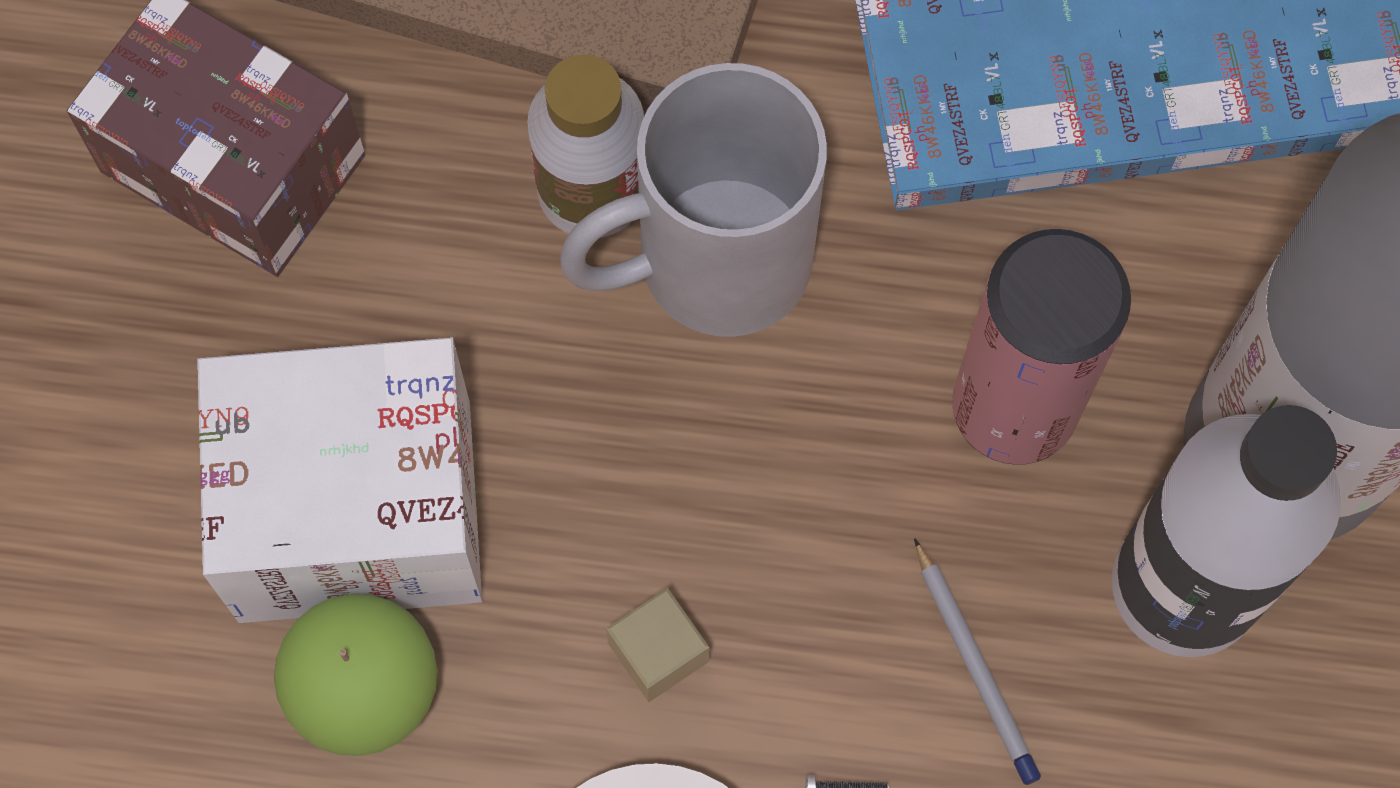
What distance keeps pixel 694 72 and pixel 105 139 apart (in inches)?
9.72

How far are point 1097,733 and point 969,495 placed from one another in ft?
0.361

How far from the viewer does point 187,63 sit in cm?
100.8

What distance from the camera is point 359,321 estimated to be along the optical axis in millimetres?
1041

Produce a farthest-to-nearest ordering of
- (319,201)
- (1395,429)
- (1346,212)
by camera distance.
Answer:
(319,201)
(1395,429)
(1346,212)

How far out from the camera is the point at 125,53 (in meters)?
1.010

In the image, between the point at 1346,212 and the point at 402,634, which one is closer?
the point at 1346,212

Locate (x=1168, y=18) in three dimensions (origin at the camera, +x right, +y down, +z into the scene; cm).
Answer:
(20.3, -16.3, 106.8)

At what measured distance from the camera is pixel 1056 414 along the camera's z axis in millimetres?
957

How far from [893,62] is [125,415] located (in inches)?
14.09

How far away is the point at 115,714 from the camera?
98.6 cm

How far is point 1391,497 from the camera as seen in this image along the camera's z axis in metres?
1.018

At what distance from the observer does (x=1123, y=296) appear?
90.3 centimetres

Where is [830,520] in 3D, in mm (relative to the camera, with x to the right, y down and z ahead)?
(54, 52, 1014)

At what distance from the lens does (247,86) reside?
3.297 ft

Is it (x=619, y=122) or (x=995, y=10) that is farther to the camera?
(x=995, y=10)

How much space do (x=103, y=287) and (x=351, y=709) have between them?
233 millimetres
